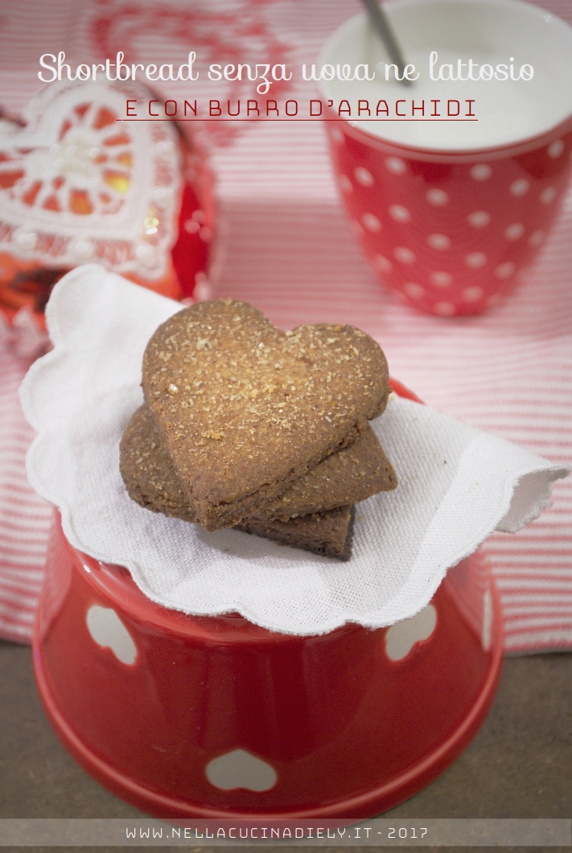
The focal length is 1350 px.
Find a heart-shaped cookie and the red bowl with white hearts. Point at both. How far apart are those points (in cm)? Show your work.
Heart-shaped cookie: pixel (296, 498), depth ≈ 35.6 cm
Red bowl with white hearts: pixel (259, 697), depth ≈ 38.3 cm
Offset across the image ≈ 5.9 cm
Depth offset = 38.3 - 35.6 = 2.7 cm
Straight-line distance = √(offset across the image² + depth offset²) = √(5.9² + 2.7²) = 6.5 cm
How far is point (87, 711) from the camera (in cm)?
42.3
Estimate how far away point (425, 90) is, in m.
0.493
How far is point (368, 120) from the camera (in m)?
0.485
